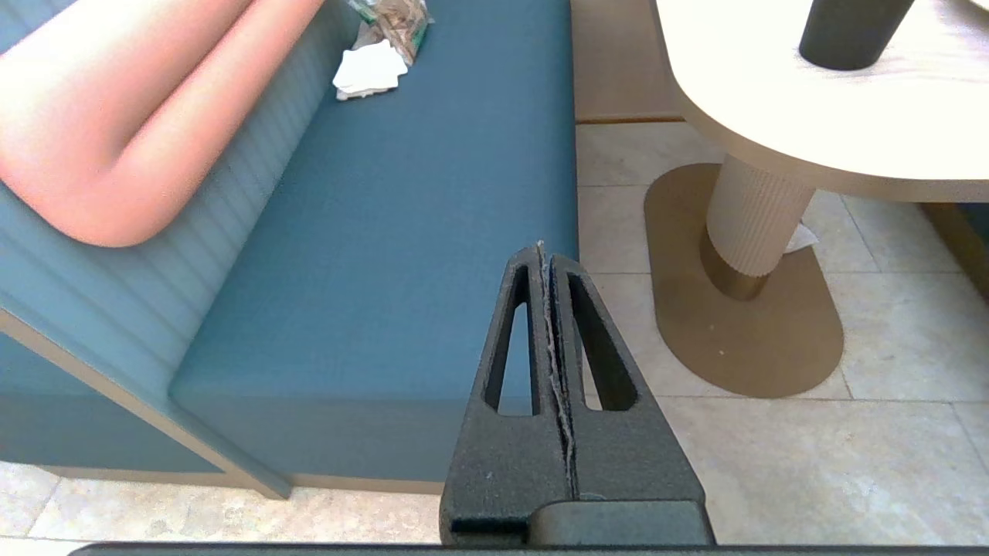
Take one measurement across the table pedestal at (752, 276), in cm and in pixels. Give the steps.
Real size ≈ 39.5 cm
Edges: (654, 297), (816, 263)
Apparent size = sqrt((816 - 654)^2 + (297 - 263)^2) = 166 px
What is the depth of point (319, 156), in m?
0.955
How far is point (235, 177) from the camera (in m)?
0.830
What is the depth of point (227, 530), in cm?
94.1
